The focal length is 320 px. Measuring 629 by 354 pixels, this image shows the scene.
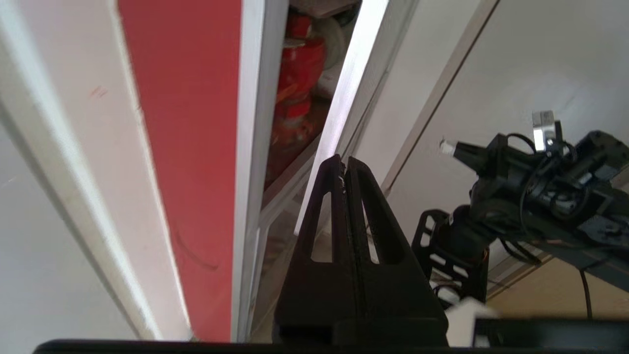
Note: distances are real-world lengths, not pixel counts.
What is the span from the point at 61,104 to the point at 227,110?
17.9 centimetres

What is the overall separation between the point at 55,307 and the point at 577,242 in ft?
2.678

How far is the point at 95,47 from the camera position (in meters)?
0.345

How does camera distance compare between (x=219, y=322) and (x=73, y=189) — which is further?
(x=219, y=322)

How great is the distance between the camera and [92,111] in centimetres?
37.5

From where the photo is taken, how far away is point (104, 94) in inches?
14.86

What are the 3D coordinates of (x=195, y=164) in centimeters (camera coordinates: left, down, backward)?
(16.4, -2.2, -43.6)

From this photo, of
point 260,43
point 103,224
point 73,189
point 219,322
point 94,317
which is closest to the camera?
point 260,43

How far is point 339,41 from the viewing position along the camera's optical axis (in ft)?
2.071

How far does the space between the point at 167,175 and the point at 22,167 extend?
0.166 meters

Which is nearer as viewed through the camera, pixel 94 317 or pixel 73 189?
pixel 73 189

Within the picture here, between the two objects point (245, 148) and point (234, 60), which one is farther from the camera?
point (245, 148)

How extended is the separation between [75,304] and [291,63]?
541 mm

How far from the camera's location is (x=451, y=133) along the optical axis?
103.6 centimetres

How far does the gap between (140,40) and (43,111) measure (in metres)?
0.133

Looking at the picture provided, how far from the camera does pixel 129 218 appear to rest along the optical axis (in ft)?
1.664

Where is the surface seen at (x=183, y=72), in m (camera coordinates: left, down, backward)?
(0.143, -0.118, -0.346)

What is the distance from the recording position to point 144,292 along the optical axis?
0.641 m

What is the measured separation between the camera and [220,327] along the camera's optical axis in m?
0.817

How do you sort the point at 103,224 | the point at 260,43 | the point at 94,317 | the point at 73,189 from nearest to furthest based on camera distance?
the point at 260,43 → the point at 73,189 → the point at 103,224 → the point at 94,317

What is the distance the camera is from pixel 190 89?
13.98 inches

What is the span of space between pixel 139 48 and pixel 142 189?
0.229 m

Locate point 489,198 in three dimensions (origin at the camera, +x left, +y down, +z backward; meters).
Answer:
(-0.272, 0.028, -0.498)
